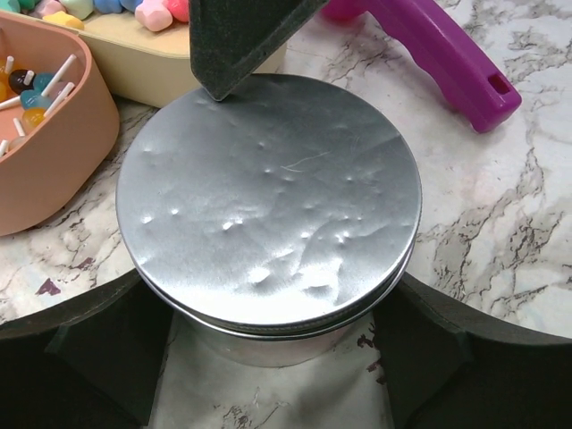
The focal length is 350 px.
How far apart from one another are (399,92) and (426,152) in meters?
0.047

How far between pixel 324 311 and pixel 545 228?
139 mm

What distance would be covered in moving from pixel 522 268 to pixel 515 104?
3.45 inches

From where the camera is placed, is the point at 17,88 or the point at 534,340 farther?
the point at 17,88

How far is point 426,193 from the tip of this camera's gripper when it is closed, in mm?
84

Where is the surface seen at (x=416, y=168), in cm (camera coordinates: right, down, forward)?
(3.5, -1.4, 9.4)

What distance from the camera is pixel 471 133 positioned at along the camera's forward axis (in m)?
0.192

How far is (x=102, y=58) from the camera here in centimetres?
17.8

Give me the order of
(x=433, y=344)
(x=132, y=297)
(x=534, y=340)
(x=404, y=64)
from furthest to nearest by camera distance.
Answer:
(x=404, y=64) > (x=132, y=297) > (x=433, y=344) > (x=534, y=340)

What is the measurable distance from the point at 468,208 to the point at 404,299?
8.7 cm

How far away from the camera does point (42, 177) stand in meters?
0.149

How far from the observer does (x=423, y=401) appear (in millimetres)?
89

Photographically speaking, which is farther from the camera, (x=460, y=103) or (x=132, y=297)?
(x=460, y=103)

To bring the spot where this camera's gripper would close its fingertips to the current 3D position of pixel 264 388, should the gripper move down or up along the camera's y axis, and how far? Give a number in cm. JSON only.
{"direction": "down", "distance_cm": 4.1}

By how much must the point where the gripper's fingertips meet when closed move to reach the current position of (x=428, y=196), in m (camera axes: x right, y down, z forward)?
(0.075, -0.030, 0.021)

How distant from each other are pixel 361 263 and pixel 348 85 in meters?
0.159

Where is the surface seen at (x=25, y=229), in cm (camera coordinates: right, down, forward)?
(-12.4, 0.5, 16.3)

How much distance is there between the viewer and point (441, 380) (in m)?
0.079

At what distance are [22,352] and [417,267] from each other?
134 millimetres

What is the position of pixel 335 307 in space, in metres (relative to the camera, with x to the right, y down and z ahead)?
(0.010, 0.019, 0.076)

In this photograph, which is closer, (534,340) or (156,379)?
(534,340)

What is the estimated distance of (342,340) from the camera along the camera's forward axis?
13.1 centimetres

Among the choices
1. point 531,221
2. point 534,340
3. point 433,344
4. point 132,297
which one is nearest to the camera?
point 534,340

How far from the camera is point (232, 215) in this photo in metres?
0.086

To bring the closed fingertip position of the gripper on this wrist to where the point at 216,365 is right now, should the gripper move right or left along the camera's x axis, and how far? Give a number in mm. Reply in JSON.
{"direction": "left", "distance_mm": 20}

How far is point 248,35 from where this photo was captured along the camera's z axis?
0.089 metres

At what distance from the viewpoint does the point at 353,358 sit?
12.8 centimetres
